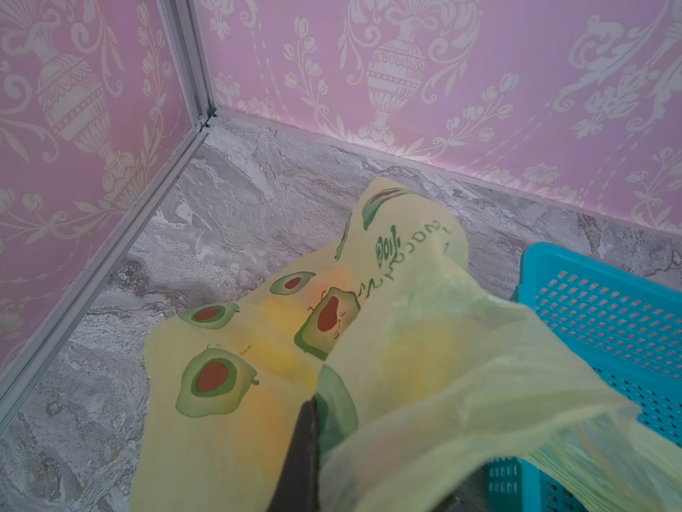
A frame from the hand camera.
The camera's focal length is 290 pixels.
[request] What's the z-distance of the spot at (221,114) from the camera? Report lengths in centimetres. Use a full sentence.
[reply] Measured from the camera, the spot at (221,114) is 51.0 centimetres away.
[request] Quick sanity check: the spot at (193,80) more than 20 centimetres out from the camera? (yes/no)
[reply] yes
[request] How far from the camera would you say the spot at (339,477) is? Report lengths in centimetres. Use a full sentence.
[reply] Relative to the camera, the spot at (339,477) sits at a depth of 6.5 centimetres.
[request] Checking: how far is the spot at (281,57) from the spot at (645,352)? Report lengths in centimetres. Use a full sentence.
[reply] The spot at (645,352) lies at a distance from the spot at (281,57) of about 59.7 centimetres.
